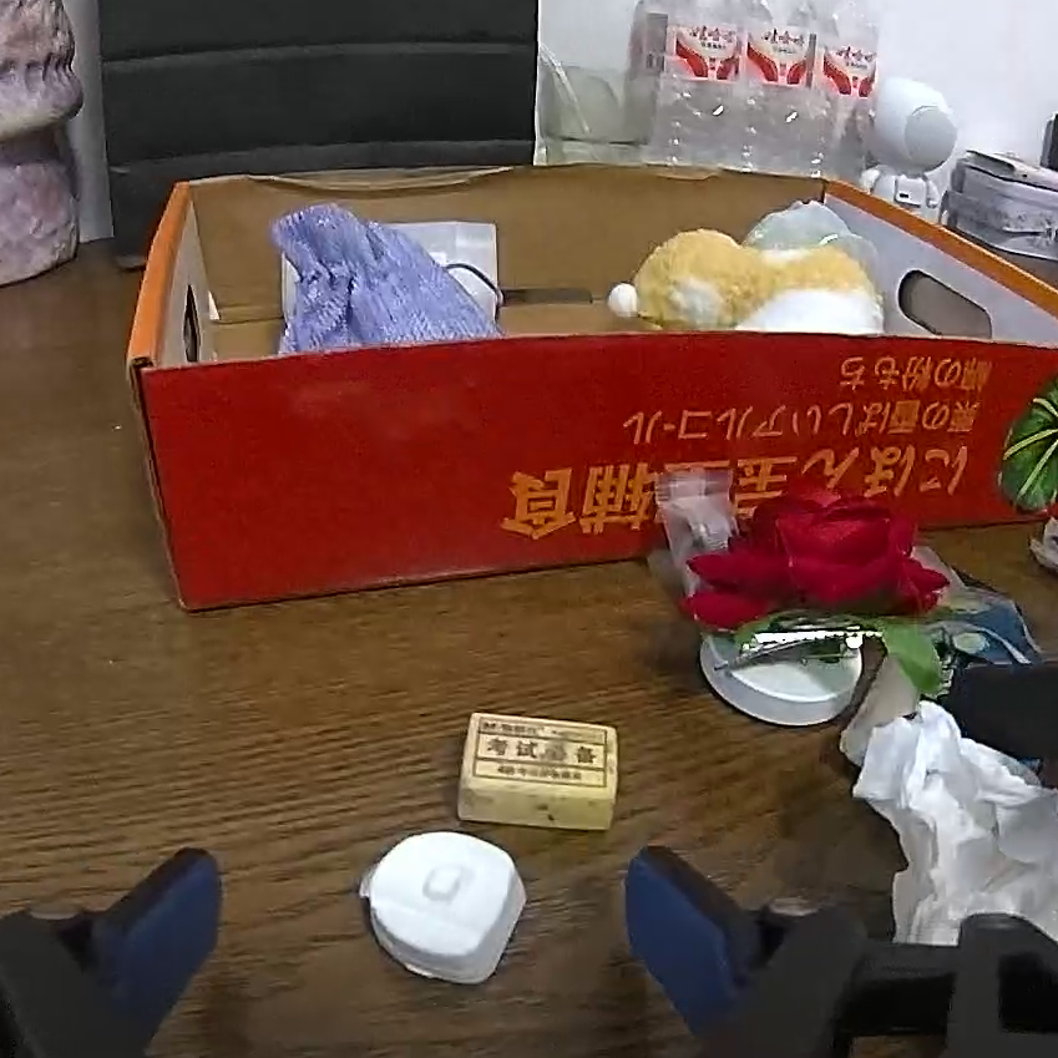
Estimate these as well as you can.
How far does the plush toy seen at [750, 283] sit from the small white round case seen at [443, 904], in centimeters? Estimated: 27.9 cm.
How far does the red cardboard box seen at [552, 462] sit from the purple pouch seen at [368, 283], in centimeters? Estimated: 11.0 cm.
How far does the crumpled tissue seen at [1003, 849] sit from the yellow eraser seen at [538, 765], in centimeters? Estimated: 9.3 cm.
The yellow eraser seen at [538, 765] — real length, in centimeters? That's around 3.2 cm.
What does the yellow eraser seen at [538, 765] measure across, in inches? About 0.9 in.
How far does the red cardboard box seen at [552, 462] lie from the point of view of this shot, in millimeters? 234 mm from the camera.
